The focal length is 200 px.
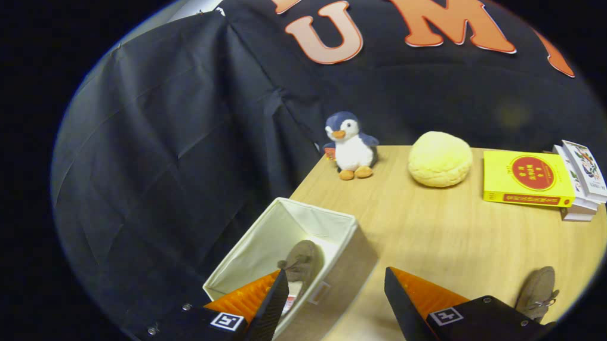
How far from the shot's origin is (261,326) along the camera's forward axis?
6.6cm

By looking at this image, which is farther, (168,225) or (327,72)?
(327,72)

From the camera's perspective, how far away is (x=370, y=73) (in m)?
0.599

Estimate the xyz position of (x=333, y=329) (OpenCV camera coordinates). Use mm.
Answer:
(39, 336, 242)

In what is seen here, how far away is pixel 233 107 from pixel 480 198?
3.467ft

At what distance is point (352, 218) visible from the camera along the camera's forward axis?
257 millimetres

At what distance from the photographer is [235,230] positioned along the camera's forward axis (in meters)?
0.826

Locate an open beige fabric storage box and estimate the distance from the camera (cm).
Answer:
(341, 257), 23.4 cm

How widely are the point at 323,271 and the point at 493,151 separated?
0.564 metres

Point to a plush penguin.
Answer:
(351, 145)

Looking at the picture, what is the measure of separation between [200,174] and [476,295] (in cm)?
96.7

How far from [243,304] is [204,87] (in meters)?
0.958

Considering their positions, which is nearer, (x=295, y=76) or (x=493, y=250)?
(x=493, y=250)

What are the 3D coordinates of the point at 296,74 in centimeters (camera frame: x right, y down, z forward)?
(-5.3, -52.3, 82.4)

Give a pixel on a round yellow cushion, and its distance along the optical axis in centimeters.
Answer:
(439, 158), 36.5 centimeters

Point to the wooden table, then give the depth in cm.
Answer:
[454, 239], 28.4 cm

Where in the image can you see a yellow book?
(524, 179)

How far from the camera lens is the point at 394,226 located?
39.2 centimetres

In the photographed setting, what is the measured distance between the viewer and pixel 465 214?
31.2cm

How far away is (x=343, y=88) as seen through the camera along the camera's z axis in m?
0.738

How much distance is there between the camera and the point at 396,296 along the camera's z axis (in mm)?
89

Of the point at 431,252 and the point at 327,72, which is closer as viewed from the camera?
the point at 431,252
